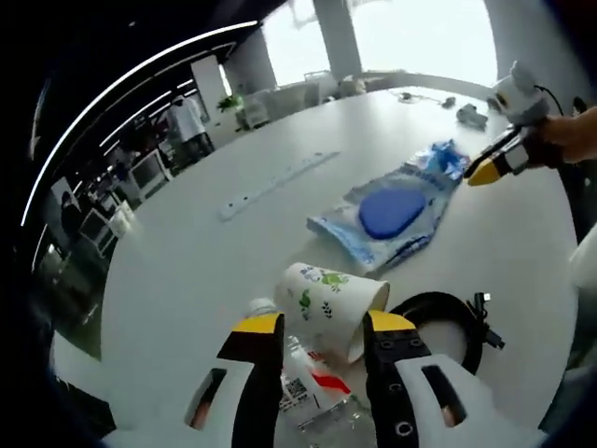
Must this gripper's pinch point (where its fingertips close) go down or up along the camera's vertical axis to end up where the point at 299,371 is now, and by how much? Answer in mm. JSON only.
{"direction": "down", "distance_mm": 41}

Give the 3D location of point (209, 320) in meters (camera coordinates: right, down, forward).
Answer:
(-0.133, 0.111, 0.199)

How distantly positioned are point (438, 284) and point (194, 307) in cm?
30.1

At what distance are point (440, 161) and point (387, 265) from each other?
0.716 feet

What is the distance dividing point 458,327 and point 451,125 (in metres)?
0.642

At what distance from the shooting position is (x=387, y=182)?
29.4 cm

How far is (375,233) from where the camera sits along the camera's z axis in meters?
0.228

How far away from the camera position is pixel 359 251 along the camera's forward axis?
8.26 inches

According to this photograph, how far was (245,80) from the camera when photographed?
3.770 m

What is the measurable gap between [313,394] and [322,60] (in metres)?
3.578

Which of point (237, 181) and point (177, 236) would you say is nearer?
point (177, 236)

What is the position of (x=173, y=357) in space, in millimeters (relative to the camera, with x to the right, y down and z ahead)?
(-184, 162, 163)

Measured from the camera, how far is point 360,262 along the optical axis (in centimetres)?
19.5

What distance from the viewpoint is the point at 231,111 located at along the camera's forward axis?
8.213 feet

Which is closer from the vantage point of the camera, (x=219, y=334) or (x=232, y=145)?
(x=219, y=334)

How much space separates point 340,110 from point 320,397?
3.059ft

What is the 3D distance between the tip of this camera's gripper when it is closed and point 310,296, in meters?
0.012

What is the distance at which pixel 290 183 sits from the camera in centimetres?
37.4

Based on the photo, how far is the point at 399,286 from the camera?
187 mm

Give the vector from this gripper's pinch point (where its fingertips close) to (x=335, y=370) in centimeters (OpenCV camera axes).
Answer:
(1.8, 7.2, 1.8)

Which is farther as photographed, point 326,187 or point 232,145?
point 232,145

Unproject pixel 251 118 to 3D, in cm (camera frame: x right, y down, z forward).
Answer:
(-98.6, -166.2, 248.2)

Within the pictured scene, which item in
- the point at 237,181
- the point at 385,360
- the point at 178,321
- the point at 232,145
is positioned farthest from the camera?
the point at 232,145

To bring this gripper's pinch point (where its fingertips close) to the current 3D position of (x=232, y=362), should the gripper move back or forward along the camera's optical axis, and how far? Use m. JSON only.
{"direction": "back", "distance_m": 0.061}

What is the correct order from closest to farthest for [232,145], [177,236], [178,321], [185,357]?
[185,357] → [178,321] → [177,236] → [232,145]

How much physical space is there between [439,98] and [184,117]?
2568 millimetres

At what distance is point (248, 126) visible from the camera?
8.529ft
